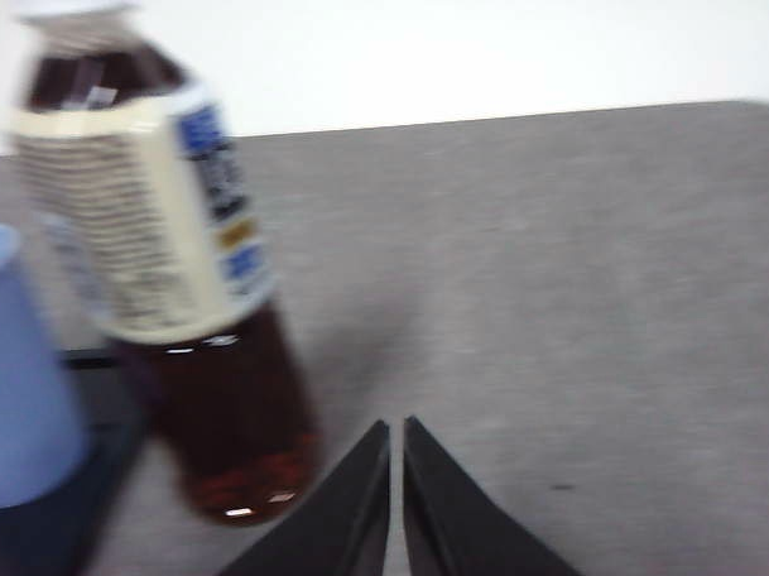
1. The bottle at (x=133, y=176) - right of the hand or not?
No
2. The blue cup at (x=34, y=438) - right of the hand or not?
No
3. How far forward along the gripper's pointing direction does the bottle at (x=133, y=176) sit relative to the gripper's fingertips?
Roughly 5.4 cm
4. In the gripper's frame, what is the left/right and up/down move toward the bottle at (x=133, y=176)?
Left: 7.2 cm, up: 4.8 cm
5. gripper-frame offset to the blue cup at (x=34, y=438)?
Left: 15.4 cm, down: 7.1 cm, forward: 10.3 cm
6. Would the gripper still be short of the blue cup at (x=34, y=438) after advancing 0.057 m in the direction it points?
Yes
